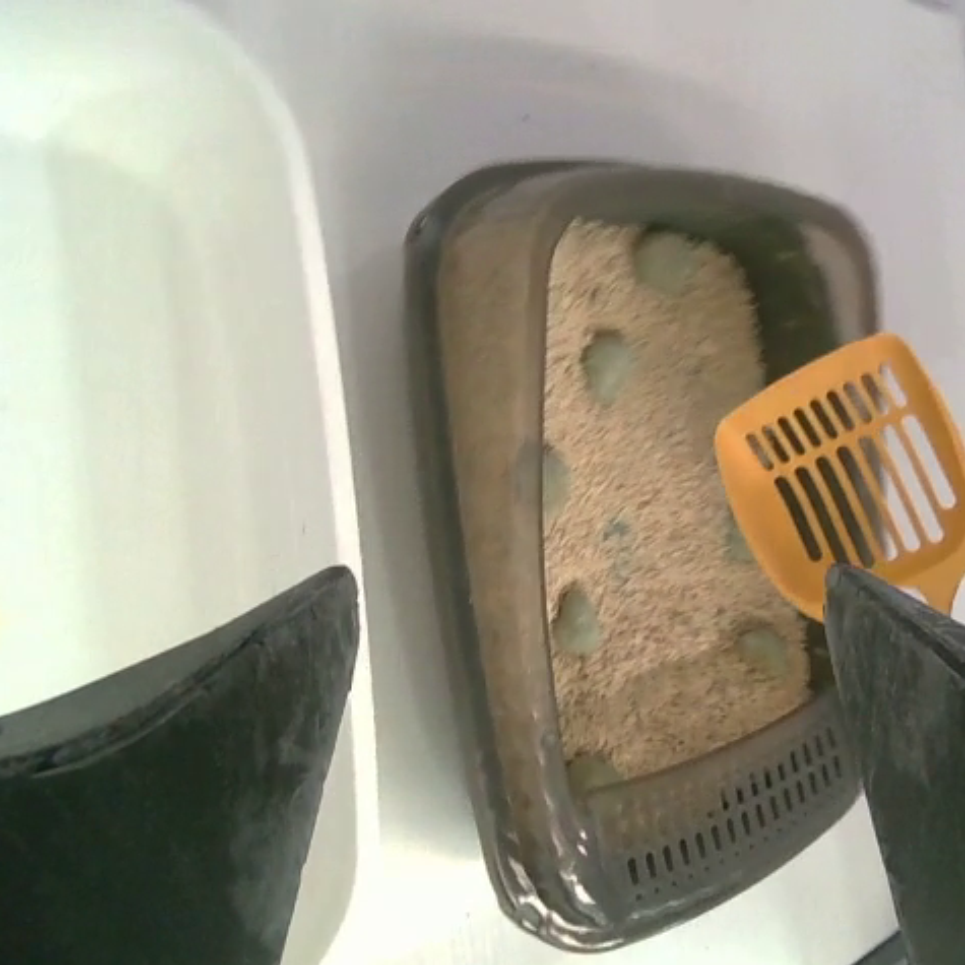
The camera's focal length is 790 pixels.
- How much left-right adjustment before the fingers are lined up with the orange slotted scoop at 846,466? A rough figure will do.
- Maybe 113 mm to the right.
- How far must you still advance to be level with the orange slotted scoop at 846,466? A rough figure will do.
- About 154 mm along the axis.
